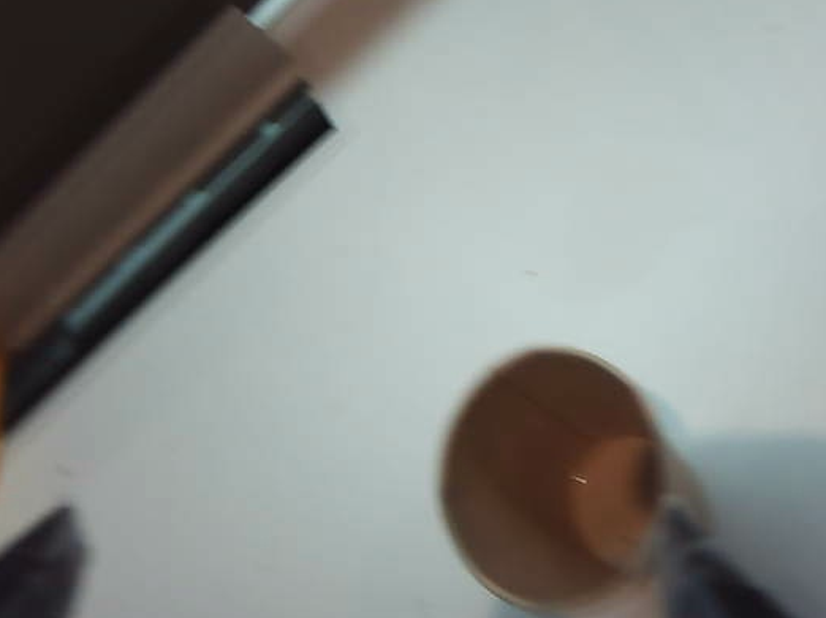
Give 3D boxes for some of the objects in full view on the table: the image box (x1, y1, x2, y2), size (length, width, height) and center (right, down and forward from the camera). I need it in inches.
1. brown paper cup: [441, 349, 680, 610], [2.9, 2.0, 3.6], [2.3, 2.5, 10.2] in

